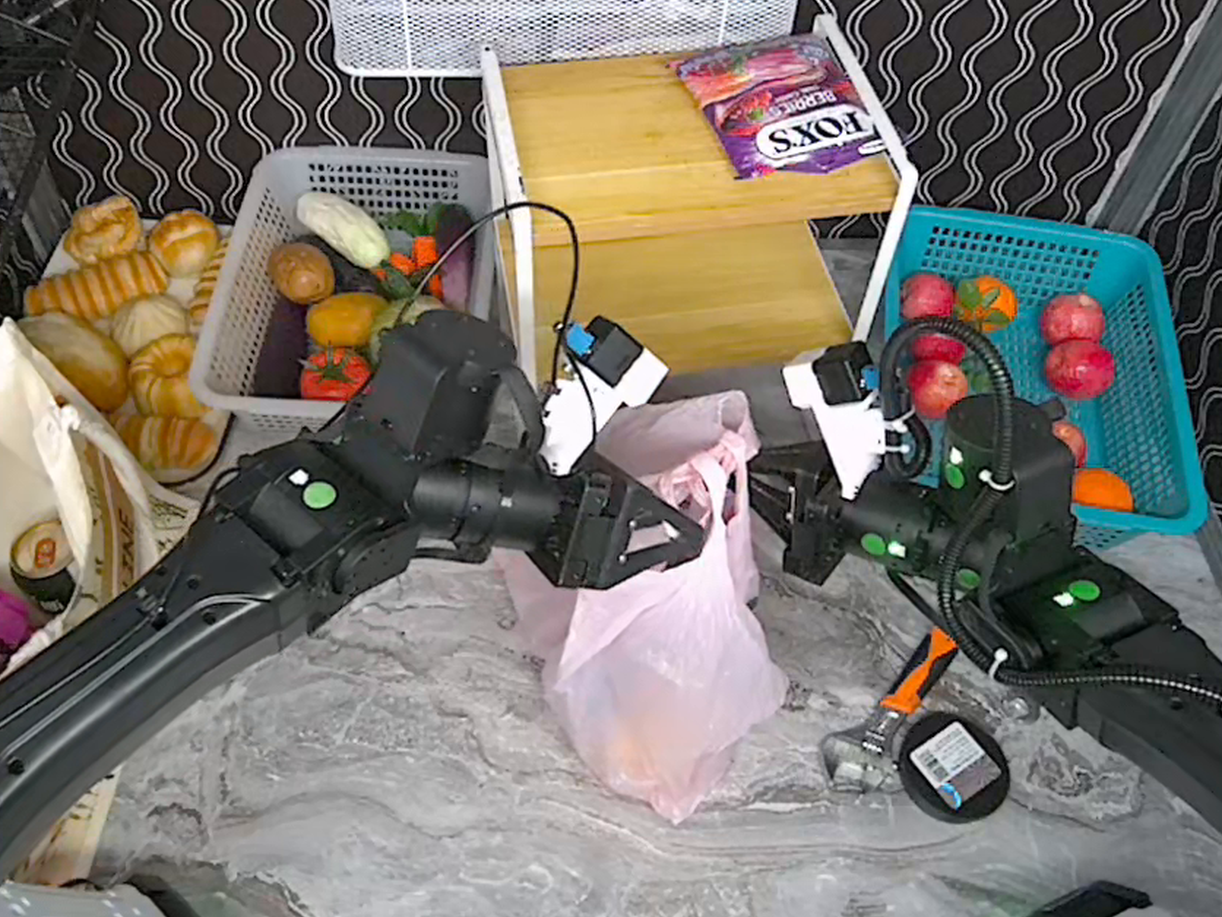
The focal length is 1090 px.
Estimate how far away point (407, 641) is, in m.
0.94
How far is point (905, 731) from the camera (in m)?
0.87
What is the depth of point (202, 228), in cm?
117.9
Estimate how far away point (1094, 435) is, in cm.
105.7
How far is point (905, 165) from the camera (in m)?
0.79
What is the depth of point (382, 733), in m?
0.89
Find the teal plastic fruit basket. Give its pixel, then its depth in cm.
(1073, 321), 110.2 cm
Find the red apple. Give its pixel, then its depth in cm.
(1078, 370), 105.6 cm
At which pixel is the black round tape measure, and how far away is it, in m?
(955, 771), 0.847 m
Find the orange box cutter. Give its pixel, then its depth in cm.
(911, 686), 90.1 cm
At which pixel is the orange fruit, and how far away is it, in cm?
(1101, 487), 96.4 cm
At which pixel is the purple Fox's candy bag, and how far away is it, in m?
(779, 108), 0.818 m
